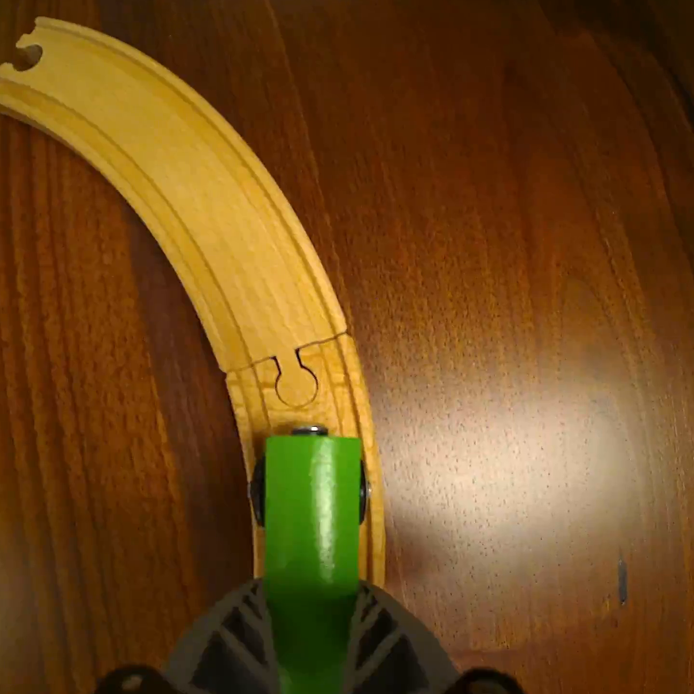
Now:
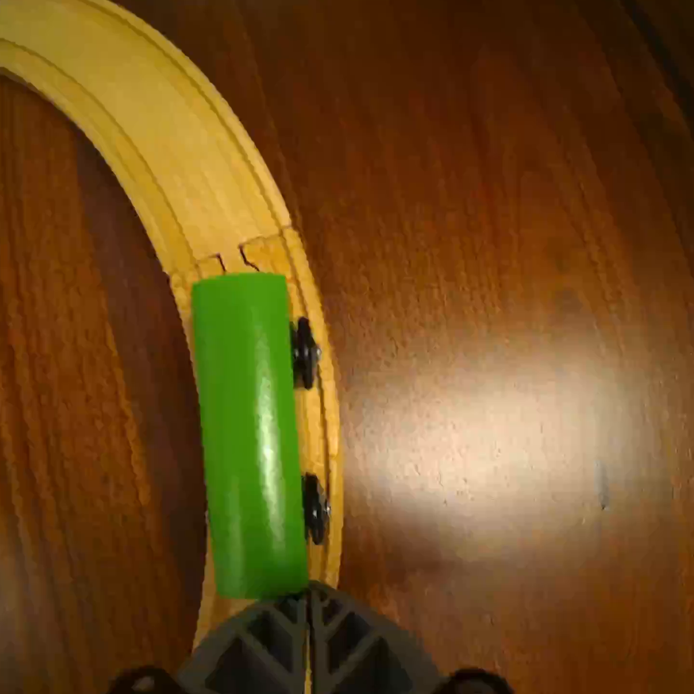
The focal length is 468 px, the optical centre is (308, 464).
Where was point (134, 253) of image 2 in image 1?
[187, 342]
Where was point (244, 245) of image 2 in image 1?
[300, 349]
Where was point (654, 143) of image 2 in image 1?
out of view
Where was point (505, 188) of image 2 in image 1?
[549, 295]
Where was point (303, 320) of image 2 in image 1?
[361, 440]
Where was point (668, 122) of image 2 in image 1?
out of view
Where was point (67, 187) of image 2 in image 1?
[119, 267]
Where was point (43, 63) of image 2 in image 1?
[94, 131]
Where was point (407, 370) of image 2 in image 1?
[447, 470]
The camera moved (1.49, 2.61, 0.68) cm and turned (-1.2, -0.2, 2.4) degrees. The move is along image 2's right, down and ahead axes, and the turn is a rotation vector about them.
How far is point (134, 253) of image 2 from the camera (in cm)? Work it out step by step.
Same point in image 1: (187, 342)
Lens distortion: too large to triangulate
Depth ≈ 14.3 cm
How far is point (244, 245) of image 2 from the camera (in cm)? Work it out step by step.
Same point in image 1: (300, 349)
Lens distortion: small
With the camera's turn undone = (300, 349) rotated by (1.2, 0.2, -2.4) degrees = (297, 339)
Disparity in y = 339 - 245 = 94 px
Pixels from centre = 339 - 464 = -125 px
Depth = (focal length * move down - pixels from centre * move ahead) / disparity = (468 * 2.61 - (-125) * 0.68) / 94 = (1221.48 - (-85)) / 94 = 1306.48 / 94 = 13.9 cm
